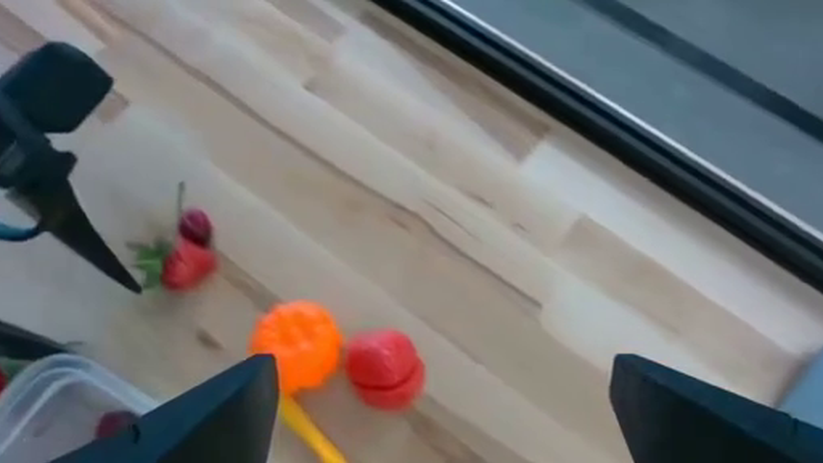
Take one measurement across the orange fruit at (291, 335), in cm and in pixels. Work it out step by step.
True size ≈ 4.9 cm
Endpoints: (272, 311), (326, 378)
Apparent size = sqrt((326 - 272)^2 + (378 - 311)^2) = 86 px
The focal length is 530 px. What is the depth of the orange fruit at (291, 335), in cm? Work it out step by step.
Depth = focal length * true size / apparent size = 530 * 4.9 / 86 = 30.2 cm
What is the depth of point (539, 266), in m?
0.349
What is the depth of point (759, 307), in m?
0.348
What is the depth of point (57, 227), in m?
0.238
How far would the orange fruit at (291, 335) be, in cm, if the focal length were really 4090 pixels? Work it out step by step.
Depth = focal length * true size / apparent size = 4090 * 4.9 / 86 = 233.0 cm
